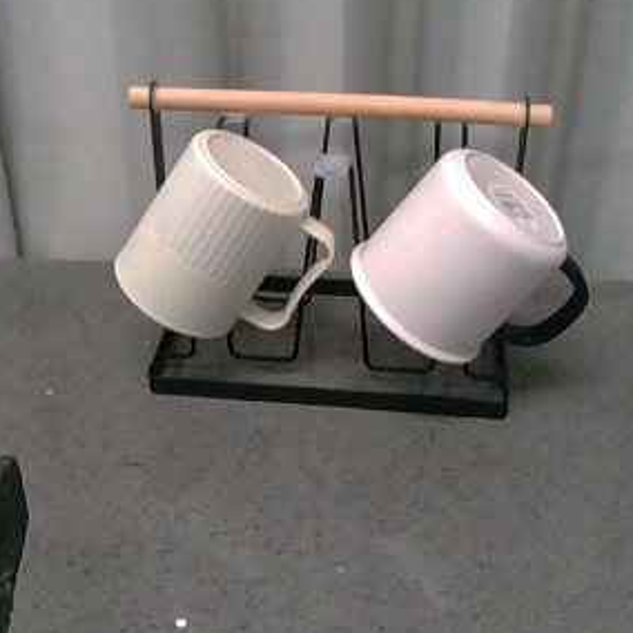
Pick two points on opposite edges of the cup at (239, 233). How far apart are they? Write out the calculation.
Physical size ≈ 11.4 cm
Edge pixels: (174, 331), (284, 166)
Size in pixels = √((284 - 174)² + (331 - 166)²) = 198 px
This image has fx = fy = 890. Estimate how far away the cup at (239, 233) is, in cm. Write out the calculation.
Depth = focal length · physical size / size in pixels = 890 · 11.4 / 198 = 51.2 cm
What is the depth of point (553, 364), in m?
0.59
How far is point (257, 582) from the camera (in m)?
0.43
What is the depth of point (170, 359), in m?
0.58
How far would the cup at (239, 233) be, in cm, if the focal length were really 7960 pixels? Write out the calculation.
Depth = focal length · physical size / size in pixels = 7960 · 11.4 / 198 = 458.3 cm
